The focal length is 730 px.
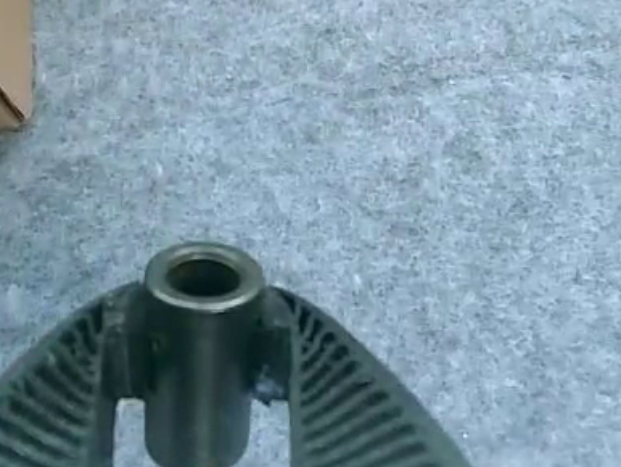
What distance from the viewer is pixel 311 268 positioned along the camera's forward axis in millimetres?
195

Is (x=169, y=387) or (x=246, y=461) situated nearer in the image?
(x=169, y=387)

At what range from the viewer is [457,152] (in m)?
0.204

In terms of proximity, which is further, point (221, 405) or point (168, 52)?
point (168, 52)

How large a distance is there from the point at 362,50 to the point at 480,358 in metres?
0.091

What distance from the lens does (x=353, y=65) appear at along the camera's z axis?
21.0 centimetres

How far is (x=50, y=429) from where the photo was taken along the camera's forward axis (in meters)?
0.090

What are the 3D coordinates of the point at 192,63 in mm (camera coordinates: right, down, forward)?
(-35, -50, 210)

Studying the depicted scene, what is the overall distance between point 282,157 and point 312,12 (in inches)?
1.87

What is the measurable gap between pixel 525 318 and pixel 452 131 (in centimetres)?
5.3

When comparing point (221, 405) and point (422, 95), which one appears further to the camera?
point (422, 95)

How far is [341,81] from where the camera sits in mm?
209

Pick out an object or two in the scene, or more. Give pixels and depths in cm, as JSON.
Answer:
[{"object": "upright black sleeve", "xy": [198, 351], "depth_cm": 11.1}]

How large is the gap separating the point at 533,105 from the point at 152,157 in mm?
108

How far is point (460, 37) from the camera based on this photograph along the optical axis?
21.3cm

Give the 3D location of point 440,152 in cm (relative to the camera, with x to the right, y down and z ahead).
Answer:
(3.6, -2.3, 20.4)

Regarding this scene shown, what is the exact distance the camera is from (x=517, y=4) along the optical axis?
21.6cm

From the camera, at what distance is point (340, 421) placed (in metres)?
0.094
